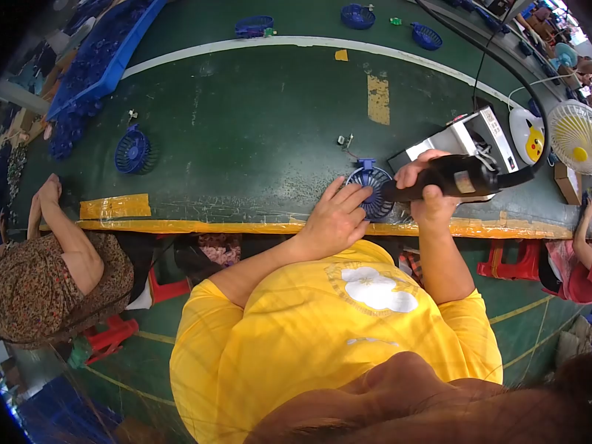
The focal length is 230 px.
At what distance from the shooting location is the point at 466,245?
3.145 feet

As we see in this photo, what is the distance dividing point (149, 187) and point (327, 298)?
1.274 feet

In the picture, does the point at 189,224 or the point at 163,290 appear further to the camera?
the point at 163,290

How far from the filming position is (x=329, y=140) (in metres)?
0.387

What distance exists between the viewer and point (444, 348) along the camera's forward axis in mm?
187

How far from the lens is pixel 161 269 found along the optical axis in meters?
1.044

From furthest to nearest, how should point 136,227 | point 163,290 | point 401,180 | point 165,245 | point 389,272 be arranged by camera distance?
point 165,245, point 163,290, point 136,227, point 389,272, point 401,180

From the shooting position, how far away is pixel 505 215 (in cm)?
37.5

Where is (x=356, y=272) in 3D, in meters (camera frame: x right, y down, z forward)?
(0.082, 0.069, 0.298)

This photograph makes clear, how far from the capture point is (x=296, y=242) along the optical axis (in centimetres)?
35.6

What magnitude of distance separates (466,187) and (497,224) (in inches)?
15.34

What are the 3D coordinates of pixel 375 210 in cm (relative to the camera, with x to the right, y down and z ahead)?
(13.8, -2.1, 38.0)

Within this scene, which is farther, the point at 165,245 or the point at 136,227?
the point at 165,245

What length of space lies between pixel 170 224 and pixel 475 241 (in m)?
1.333

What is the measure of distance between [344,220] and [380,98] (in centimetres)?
26.5

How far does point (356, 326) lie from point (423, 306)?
3.61 inches

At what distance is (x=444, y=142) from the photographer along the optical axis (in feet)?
0.897

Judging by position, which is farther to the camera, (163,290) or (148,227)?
(163,290)

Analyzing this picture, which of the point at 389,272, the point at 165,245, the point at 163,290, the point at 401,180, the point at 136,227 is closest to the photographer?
the point at 401,180

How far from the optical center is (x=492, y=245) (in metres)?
0.904

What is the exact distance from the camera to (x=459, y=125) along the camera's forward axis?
23.7 centimetres

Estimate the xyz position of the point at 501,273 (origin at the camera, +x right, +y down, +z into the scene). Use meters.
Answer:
(1.153, 0.275, 0.864)

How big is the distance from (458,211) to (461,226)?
0.032 m
